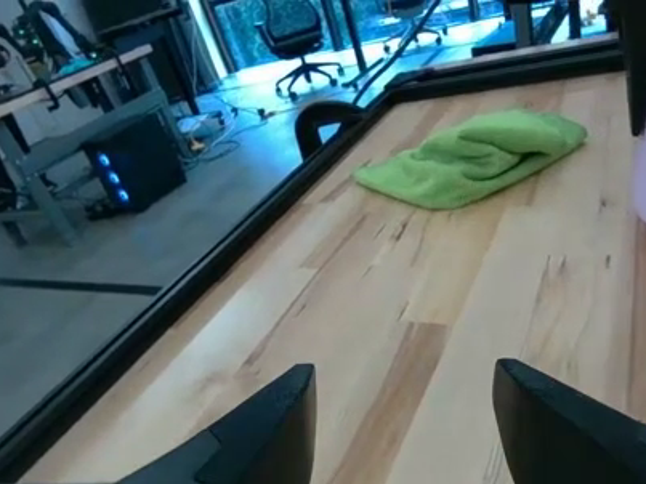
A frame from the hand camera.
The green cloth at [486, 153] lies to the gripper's right.
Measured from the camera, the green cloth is forty-three centimetres away.
